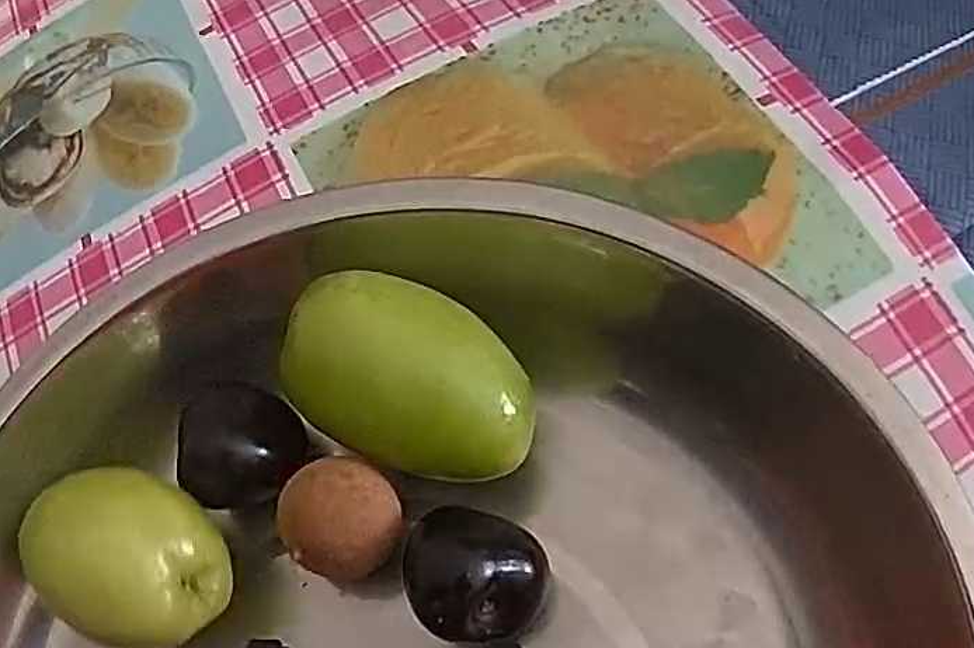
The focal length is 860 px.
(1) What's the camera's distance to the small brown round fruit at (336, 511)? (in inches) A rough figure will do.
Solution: Roughly 6 inches.
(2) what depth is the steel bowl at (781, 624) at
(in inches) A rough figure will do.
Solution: Roughly 6 inches.
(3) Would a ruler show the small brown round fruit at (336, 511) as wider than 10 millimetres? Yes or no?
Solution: Yes.
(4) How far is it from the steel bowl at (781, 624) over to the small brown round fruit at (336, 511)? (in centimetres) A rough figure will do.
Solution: Roughly 9 centimetres.
